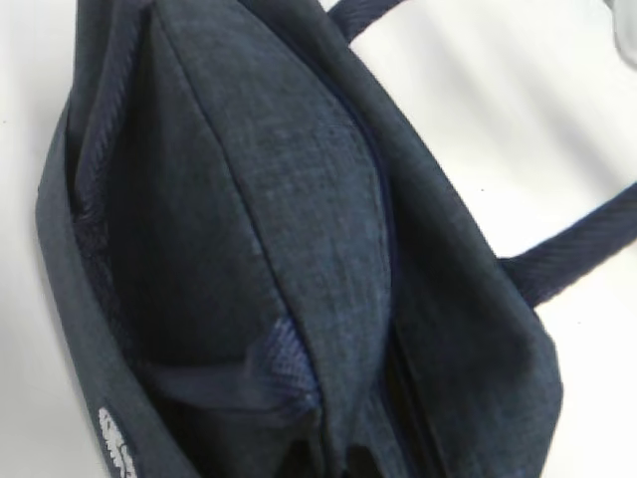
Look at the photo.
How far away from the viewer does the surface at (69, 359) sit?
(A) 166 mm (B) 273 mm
(B)

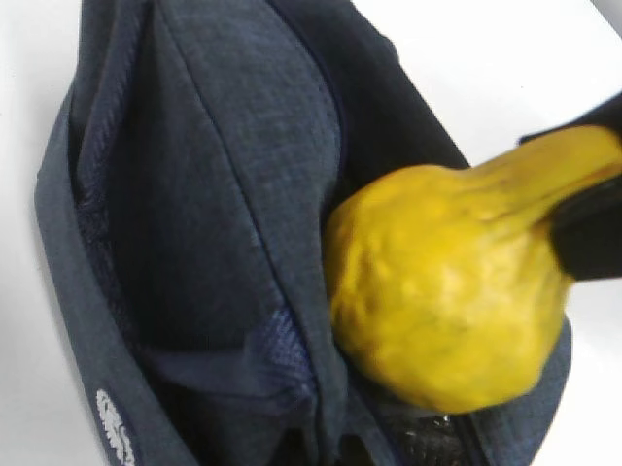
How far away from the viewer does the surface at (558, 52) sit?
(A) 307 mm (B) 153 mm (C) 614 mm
(C)

